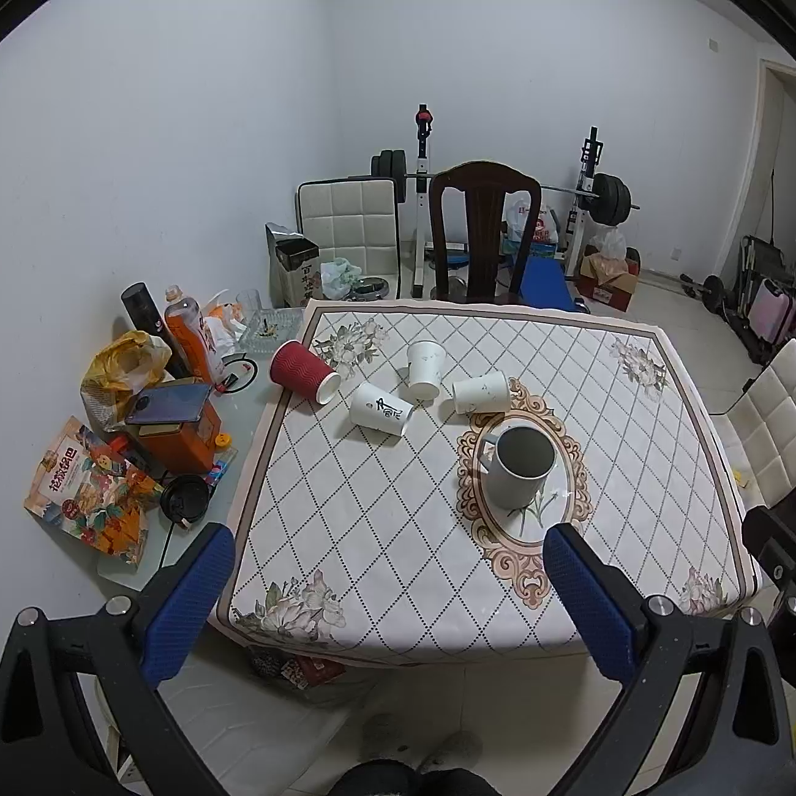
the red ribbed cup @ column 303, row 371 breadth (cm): 7.5
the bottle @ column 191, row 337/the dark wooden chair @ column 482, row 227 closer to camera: bottle
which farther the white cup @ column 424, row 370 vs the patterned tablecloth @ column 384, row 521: white cup
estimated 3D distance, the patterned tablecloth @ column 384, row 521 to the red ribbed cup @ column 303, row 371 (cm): 28.5
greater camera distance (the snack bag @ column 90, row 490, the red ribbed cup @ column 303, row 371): red ribbed cup
